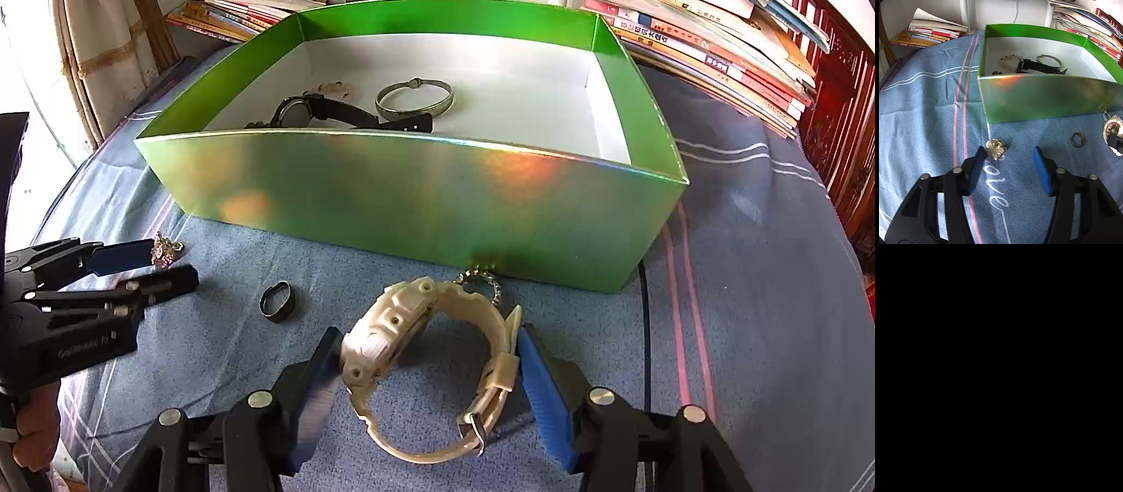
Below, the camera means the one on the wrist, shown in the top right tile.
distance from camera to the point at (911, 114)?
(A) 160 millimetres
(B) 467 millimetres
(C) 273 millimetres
A
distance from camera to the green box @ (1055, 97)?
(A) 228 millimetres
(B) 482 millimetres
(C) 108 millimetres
C
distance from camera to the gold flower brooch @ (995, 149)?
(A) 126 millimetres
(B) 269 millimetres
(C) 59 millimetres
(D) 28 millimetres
A
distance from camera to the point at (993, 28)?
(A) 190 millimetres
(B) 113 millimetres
A
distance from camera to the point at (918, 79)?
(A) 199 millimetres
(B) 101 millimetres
A
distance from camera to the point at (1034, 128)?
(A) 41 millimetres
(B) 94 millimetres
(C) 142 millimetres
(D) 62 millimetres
C
